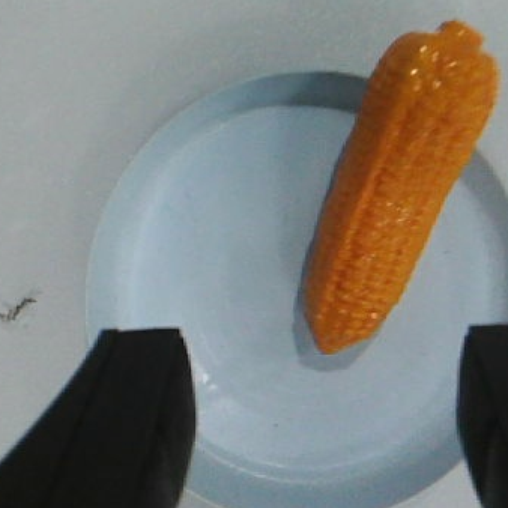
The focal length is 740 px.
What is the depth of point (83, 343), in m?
0.321
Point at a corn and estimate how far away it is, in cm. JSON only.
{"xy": [432, 87], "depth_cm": 25.8}
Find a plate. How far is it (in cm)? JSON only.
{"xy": [311, 438], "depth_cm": 31.6}
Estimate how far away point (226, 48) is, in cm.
33.0
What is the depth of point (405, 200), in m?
0.270
